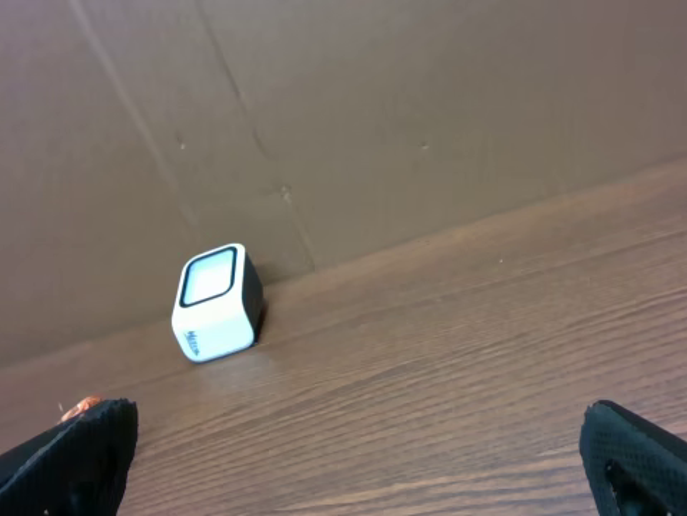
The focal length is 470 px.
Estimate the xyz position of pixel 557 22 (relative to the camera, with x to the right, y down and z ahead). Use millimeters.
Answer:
(243, -267, 515)

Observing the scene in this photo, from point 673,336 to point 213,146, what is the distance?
1.771ft

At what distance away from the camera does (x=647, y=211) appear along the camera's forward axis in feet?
1.597

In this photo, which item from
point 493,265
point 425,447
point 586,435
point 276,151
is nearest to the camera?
point 586,435

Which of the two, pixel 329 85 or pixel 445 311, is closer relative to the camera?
pixel 445 311

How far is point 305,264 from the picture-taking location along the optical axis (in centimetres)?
67.9

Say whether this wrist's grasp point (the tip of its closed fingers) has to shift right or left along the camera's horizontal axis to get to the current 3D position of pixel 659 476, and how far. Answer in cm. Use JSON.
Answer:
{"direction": "right", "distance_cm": 4.6}

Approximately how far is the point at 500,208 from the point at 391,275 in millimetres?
179

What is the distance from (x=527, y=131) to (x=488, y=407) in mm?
375

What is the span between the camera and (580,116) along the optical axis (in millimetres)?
556

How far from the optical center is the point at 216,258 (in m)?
0.590

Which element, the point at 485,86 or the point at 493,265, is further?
the point at 485,86

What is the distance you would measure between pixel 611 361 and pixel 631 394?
3.4 cm

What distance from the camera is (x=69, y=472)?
7.6 cm

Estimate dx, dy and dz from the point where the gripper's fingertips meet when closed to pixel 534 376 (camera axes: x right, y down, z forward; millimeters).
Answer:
(141, 54, 250)

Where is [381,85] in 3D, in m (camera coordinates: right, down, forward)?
(0.047, -0.210, 0.563)

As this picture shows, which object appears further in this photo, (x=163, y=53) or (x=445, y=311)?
(x=163, y=53)

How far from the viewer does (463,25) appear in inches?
20.71

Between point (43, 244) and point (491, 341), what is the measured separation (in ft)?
2.174

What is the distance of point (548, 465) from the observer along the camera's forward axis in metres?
0.278

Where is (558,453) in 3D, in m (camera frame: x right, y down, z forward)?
(0.134, 0.121, 0.283)

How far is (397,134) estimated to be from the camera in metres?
0.586

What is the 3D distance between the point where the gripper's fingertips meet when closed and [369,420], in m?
0.289

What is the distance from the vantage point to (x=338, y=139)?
0.596 m

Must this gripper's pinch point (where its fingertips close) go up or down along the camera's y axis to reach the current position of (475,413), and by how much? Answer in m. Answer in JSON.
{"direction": "down", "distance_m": 0.079}

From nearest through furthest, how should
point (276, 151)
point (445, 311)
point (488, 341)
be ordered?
point (488, 341) < point (445, 311) < point (276, 151)

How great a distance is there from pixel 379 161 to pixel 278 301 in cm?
22.9
